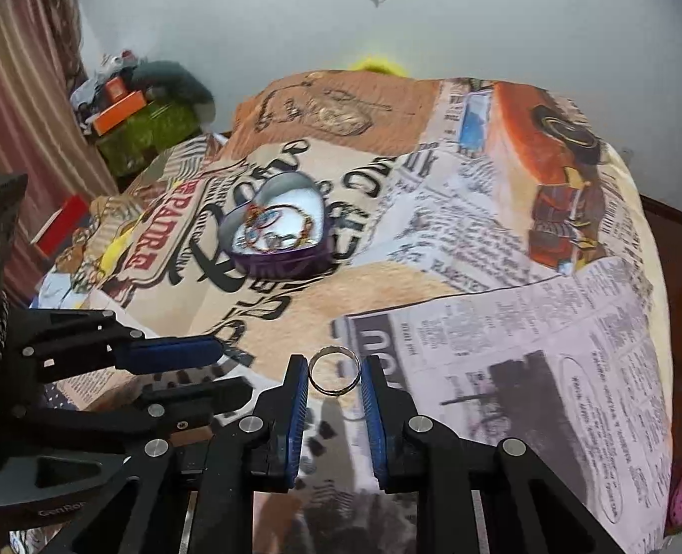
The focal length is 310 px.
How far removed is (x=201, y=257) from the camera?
0.28 m

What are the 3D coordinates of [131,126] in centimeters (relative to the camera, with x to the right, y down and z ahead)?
(-98.8, -73.8, 109.9)

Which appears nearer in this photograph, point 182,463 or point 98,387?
point 182,463

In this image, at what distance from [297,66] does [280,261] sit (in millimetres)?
1346

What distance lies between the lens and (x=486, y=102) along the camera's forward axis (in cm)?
49.8

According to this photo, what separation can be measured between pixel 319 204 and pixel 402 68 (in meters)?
1.18

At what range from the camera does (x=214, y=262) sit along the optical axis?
10.83 inches

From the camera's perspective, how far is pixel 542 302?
0.21 meters

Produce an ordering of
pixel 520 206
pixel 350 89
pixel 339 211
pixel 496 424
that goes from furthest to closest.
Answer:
pixel 350 89 → pixel 520 206 → pixel 339 211 → pixel 496 424

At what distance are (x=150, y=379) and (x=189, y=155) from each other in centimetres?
97.9

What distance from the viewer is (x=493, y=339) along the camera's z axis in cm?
18.7

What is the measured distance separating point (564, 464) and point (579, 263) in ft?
0.61

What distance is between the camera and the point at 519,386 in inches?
6.45

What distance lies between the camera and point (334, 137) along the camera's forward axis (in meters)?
0.42

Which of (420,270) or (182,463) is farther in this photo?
(420,270)

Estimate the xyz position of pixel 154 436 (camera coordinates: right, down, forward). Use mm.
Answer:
(-69, 58, 88)

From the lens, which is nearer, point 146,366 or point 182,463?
point 182,463

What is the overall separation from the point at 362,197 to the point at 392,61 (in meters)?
1.14

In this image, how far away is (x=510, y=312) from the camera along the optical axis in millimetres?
202

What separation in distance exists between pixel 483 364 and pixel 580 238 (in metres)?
0.22

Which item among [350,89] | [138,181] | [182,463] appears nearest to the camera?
[182,463]

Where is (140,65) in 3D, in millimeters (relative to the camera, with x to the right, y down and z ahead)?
(-992, -1092, 1036)

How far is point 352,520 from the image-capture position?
0.10 metres
